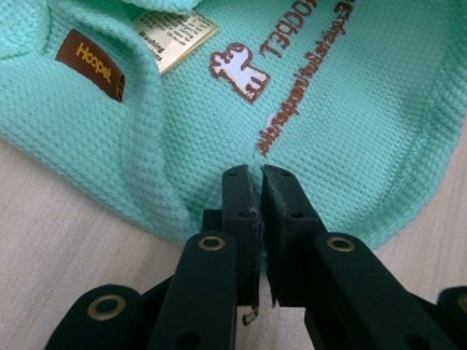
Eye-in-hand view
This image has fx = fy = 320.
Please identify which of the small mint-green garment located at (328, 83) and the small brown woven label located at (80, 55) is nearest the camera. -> small brown woven label
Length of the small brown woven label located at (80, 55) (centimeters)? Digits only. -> 2.3
